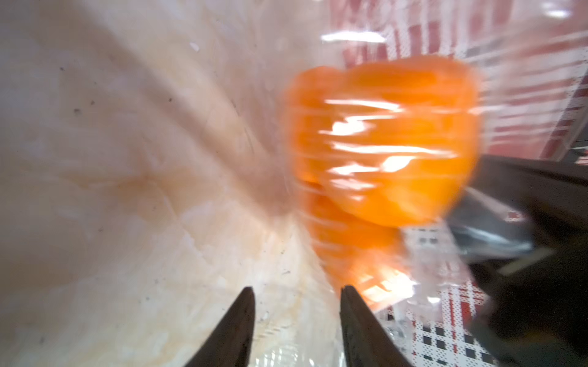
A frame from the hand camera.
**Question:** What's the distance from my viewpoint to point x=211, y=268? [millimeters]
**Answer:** ~149 millimeters.

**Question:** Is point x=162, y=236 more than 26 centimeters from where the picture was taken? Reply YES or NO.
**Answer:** NO.

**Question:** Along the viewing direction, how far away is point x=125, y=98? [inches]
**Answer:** ~4 inches.

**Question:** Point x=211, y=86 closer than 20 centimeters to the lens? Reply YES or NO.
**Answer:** YES.

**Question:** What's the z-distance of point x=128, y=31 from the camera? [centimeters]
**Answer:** ~11 centimeters.

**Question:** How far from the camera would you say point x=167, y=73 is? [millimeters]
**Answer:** ~127 millimeters.

